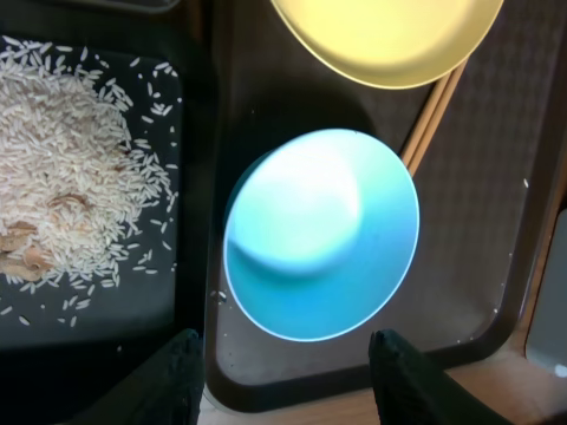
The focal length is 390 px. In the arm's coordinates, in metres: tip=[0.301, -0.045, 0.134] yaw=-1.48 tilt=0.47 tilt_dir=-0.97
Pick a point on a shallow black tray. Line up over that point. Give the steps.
Shallow black tray: at (27, 385)
Spot straight below the gripper: (184, 221)
Gap right in the image: about -0.086 m
Gap up in the image: about -0.081 m
Image right, in the arm's axes = (cos(yaw), sin(yaw)) = (cos(-1.48), sin(-1.48)) = (0.091, -0.996)
Image up, in the arm's axes = (-sin(yaw), cos(yaw)) = (0.996, 0.091)
Move = gap right * image right + gap up * image up = -0.086 * (0.091, -0.996) + (-0.081) * (0.996, 0.091) = (-0.089, 0.078) m
Target = tip + move = (0.301, -0.045) + (-0.089, 0.078) = (0.212, 0.033) m
Distance to move = sqrt((-0.089)^2 + 0.078^2) = 0.118 m
Lined up before moving (within 0.02 m)? 0.118 >= 0.02, so no
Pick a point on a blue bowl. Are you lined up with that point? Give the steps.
Blue bowl: at (324, 220)
Spot straight below the gripper: (184, 221)
Gap right in the image: about 0.090 m
Gap up in the image: about -0.008 m
Image right, in the arm's axes = (cos(yaw), sin(yaw)) = (cos(-1.48), sin(-1.48)) = (0.091, -0.996)
Image up, in the arm's axes = (-sin(yaw), cos(yaw)) = (0.996, 0.091)
Move = gap right * image right + gap up * image up = 0.090 * (0.091, -0.996) + (-0.008) * (0.996, 0.091) = (0.000, -0.090) m
Target = tip + move = (0.301, -0.045) + (0.000, -0.090) = (0.301, -0.135) m
Distance to move = sqrt(0.000^2 + (-0.090)^2) = 0.090 m
Lined up (within 0.02 m)? 0.090 >= 0.02, so no
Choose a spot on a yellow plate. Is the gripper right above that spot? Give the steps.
Yellow plate: at (392, 43)
Spot straight below the gripper: (184, 221)
Gap right in the image: about 0.135 m
Gap up in the image: about 0.105 m
Image right, in the arm's axes = (cos(yaw), sin(yaw)) = (cos(-1.48), sin(-1.48)) = (0.091, -0.996)
Image up, in the arm's axes = (-sin(yaw), cos(yaw)) = (0.996, 0.091)
Move = gap right * image right + gap up * image up = 0.135 * (0.091, -0.996) + 0.105 * (0.996, 0.091) = (0.117, -0.125) m
Target = tip + move = (0.301, -0.045) + (0.117, -0.125) = (0.418, -0.170) m
Distance to move = sqrt(0.117^2 + (-0.125)^2) = 0.171 m
Lined up (within 0.02 m)? 0.171 >= 0.02, so no
